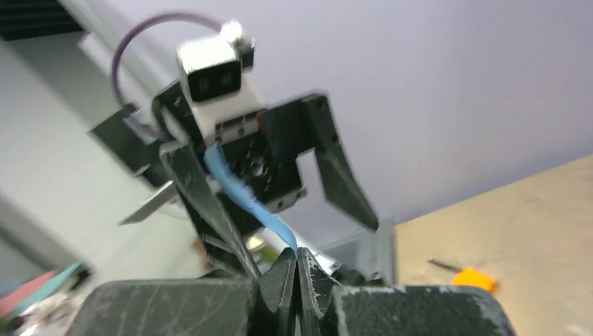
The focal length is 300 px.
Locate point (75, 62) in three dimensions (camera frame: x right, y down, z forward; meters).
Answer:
(-2.077, -1.004, 2.754)

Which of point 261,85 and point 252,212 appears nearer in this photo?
point 252,212

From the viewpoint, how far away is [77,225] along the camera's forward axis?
2.27 meters

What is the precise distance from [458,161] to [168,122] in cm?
61.2

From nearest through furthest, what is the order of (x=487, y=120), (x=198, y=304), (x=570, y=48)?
(x=198, y=304), (x=570, y=48), (x=487, y=120)

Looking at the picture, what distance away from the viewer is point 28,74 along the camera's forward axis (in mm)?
2439

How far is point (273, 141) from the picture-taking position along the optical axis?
0.26 metres

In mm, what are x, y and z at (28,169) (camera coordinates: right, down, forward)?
(-2012, -21, 2204)

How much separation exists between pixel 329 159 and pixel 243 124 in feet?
0.26

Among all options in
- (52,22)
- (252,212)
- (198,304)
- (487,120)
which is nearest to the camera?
(198,304)

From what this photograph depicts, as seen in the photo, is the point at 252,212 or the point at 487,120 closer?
the point at 252,212

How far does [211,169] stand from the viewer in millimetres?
251

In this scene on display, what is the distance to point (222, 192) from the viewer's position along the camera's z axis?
9.97 inches

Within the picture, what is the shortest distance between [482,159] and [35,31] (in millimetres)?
3441

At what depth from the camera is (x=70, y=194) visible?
2319 mm

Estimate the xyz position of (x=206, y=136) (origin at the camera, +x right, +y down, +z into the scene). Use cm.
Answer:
(-7.7, -2.8, 24.6)

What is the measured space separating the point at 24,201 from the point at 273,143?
8.796 ft

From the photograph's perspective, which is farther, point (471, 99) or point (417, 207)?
point (417, 207)

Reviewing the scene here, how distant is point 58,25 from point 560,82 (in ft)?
11.67

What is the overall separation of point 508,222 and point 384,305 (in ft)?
2.15

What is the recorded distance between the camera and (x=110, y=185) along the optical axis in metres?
2.57

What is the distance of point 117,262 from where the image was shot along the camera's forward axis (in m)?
2.34

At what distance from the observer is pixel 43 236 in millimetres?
2166
